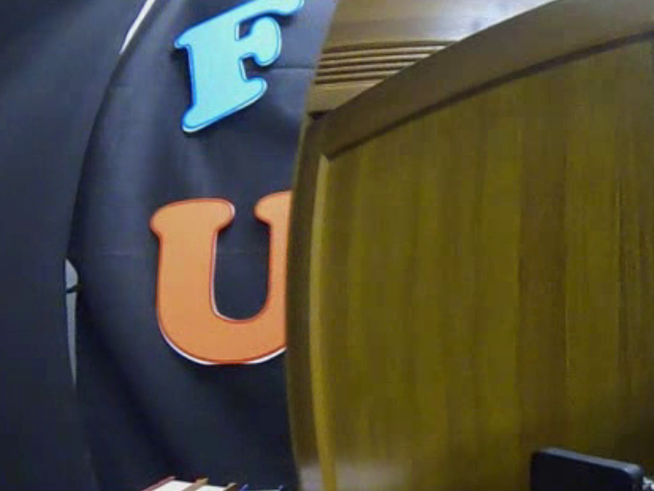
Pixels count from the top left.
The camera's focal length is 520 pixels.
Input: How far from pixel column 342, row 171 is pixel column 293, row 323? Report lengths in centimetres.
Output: 10.4
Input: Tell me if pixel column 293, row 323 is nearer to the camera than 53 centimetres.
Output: yes
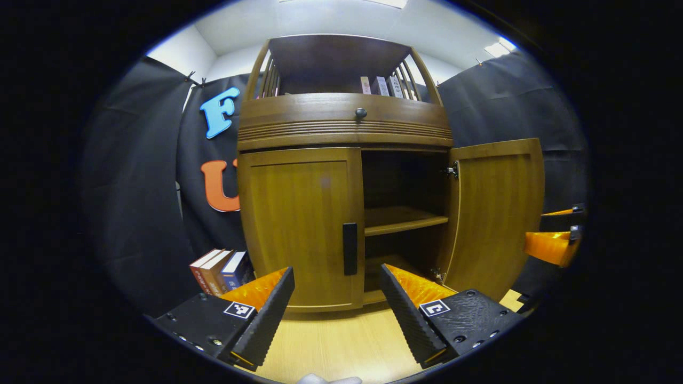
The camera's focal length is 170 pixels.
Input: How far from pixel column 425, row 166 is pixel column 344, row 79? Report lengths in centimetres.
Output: 60.3
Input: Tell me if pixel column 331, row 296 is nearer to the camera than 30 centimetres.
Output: no
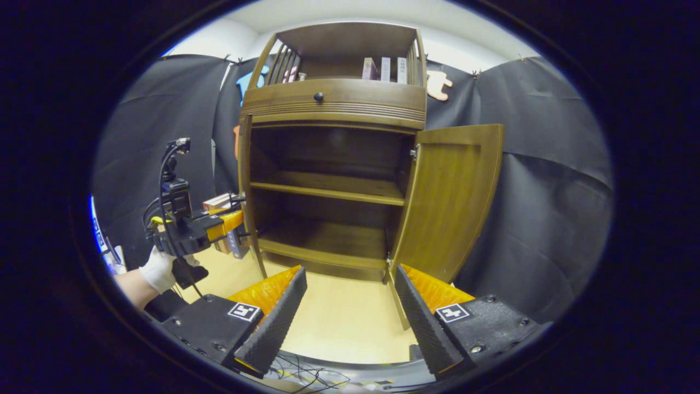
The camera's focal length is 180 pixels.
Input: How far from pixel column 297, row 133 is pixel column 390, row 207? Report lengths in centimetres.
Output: 60.1
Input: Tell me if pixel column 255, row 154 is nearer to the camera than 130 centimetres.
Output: yes
